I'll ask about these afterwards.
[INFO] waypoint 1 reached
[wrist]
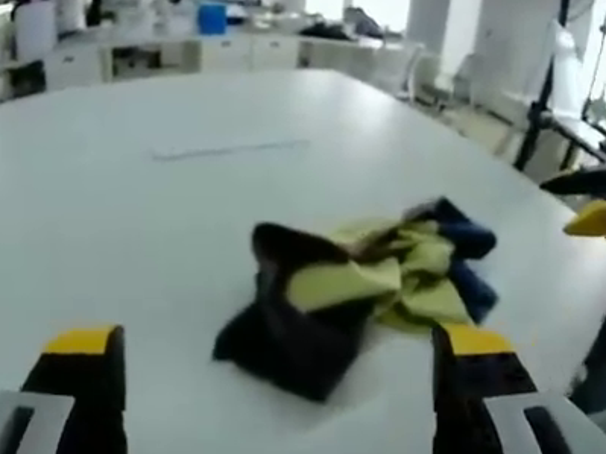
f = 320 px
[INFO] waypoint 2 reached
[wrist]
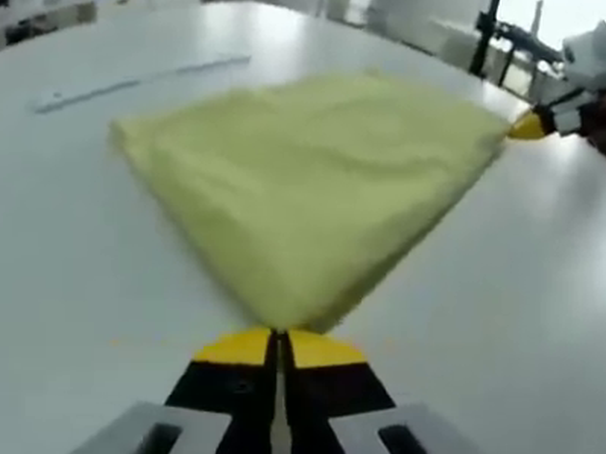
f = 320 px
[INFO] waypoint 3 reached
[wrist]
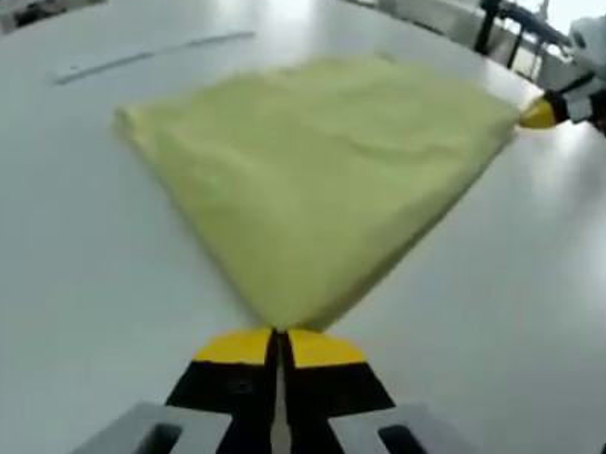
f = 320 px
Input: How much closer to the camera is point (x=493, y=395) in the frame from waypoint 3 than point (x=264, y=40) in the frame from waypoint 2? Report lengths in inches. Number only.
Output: 14.4
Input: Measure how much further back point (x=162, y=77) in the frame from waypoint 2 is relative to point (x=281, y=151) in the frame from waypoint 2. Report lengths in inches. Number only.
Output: 4.3
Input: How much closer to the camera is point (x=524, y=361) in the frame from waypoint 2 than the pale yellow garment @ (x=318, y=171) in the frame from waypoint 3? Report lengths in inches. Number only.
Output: 2.5
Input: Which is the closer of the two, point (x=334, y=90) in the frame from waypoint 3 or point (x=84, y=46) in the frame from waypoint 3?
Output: point (x=334, y=90) in the frame from waypoint 3
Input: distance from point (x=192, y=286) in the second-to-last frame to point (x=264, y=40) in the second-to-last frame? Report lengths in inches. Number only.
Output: 19.2
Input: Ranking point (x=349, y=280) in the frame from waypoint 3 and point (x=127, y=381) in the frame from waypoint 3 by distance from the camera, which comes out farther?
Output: point (x=349, y=280) in the frame from waypoint 3
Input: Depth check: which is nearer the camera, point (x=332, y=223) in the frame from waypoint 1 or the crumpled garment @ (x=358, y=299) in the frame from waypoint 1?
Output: crumpled garment @ (x=358, y=299) in the frame from waypoint 1
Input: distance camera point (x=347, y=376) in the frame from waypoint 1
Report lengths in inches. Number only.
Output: 9.5
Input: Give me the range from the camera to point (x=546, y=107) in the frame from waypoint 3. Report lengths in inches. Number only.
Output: 10.6
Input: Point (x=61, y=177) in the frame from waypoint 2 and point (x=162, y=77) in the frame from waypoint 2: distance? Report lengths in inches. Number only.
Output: 8.0
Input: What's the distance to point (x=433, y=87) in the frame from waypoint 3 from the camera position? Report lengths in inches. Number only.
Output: 13.1
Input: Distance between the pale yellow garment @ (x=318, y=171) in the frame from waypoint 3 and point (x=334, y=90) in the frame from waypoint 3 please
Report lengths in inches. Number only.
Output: 5.1
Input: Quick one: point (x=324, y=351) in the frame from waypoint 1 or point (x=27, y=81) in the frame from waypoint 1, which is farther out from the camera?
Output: point (x=27, y=81) in the frame from waypoint 1
